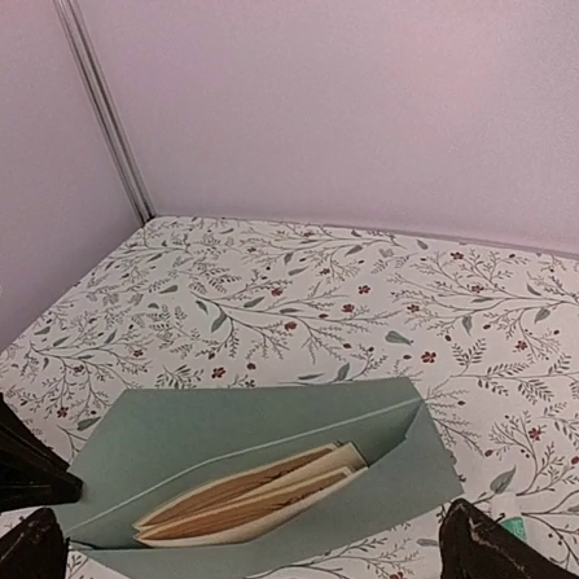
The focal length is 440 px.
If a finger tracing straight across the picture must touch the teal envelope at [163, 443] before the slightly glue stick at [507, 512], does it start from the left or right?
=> left
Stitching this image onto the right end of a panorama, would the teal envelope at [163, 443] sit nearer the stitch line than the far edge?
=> yes
